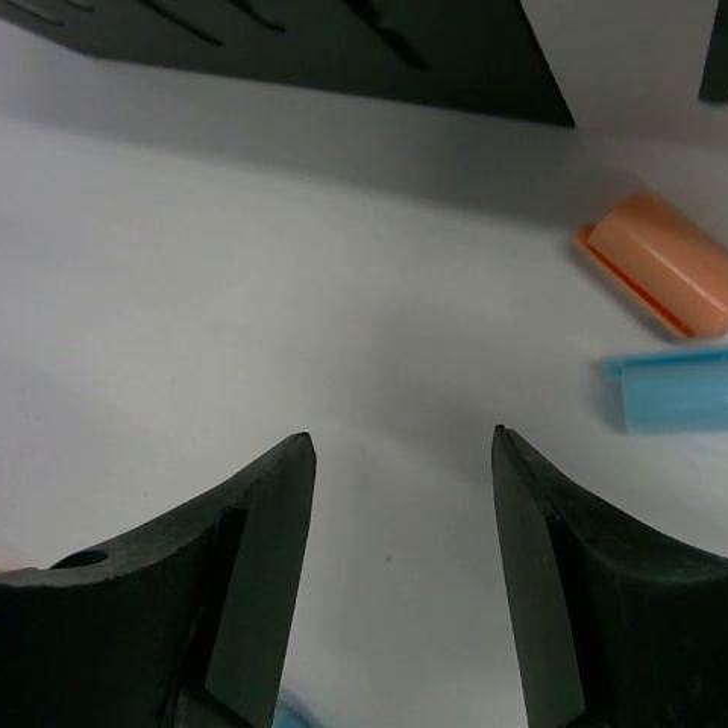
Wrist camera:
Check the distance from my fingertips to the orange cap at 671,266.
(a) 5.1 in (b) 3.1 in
b

